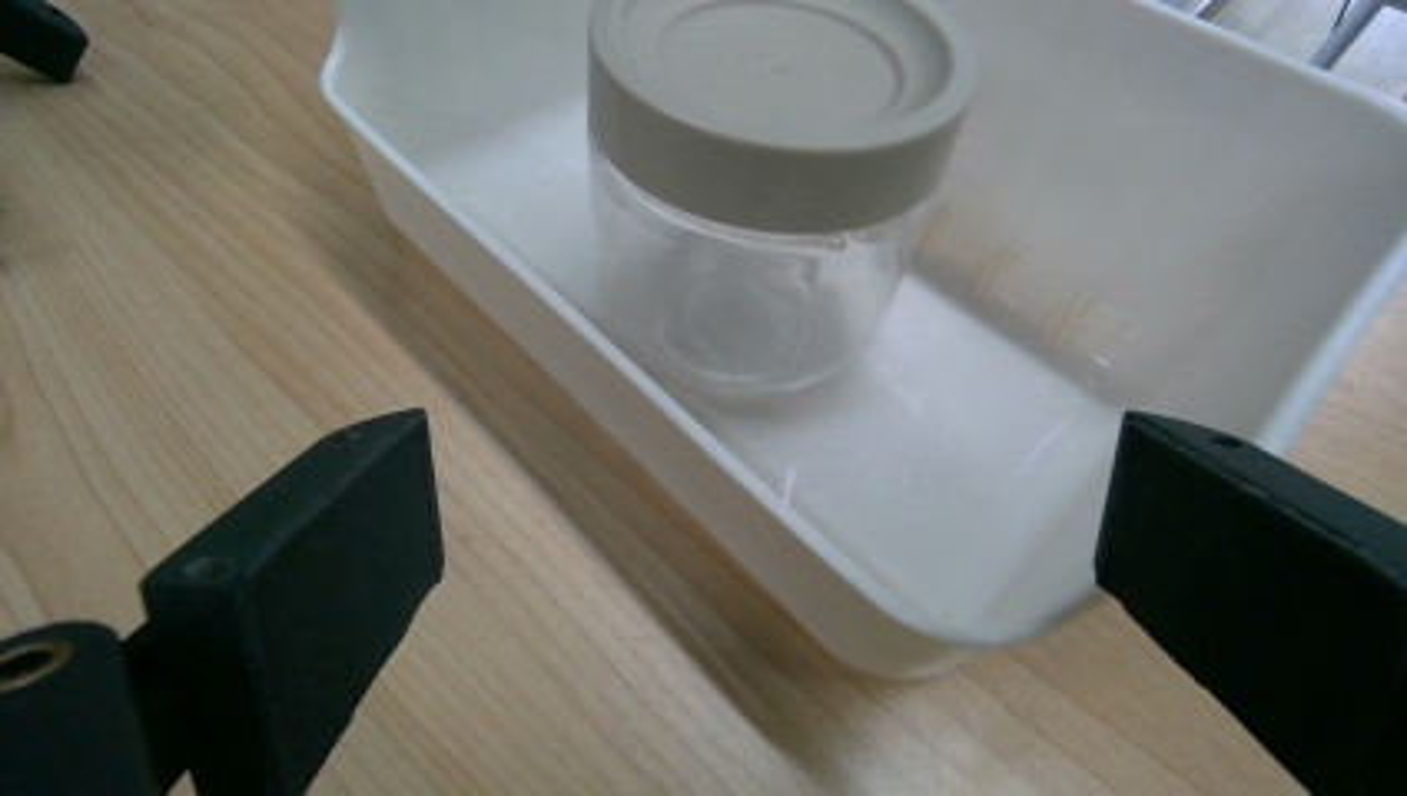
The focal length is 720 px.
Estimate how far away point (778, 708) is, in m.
0.155
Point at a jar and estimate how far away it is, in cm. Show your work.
Position in the image: (774, 266)
Endpoints: (595, 199), (930, 199)
Span in the image = 930 - 595 = 335 px
Actual span ≈ 7.1 cm
Distance from the camera = focal length · actual span / span in the image = 720 · 7.1 / 335 = 15.3 cm
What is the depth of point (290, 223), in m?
0.232
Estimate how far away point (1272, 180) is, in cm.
16.3
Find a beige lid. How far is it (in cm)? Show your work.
Position in the image: (754, 114)
Endpoints: (592, 116), (960, 116)
Span in the image = 960 - 592 = 368 px
Actual span ≈ 7.0 cm
Distance from the camera = focal length · actual span / span in the image = 720 · 7.0 / 368 = 13.7 cm
